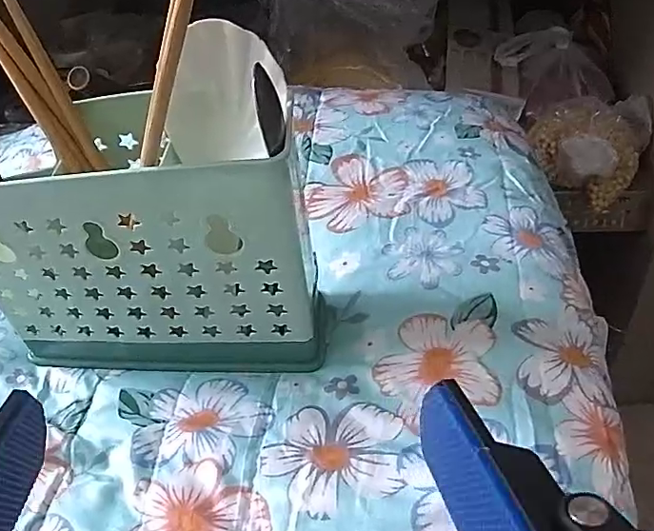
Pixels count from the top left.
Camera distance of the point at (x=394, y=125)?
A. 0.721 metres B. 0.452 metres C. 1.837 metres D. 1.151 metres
B. 0.452 metres
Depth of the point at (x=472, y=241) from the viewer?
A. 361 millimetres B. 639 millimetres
A. 361 millimetres
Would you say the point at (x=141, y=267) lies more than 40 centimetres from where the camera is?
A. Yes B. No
B. No
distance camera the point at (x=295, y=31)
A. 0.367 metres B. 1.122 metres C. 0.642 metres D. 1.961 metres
C. 0.642 metres
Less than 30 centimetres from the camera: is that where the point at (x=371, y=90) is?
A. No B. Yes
A. No
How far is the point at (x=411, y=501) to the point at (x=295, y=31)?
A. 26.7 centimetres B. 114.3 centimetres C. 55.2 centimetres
C. 55.2 centimetres
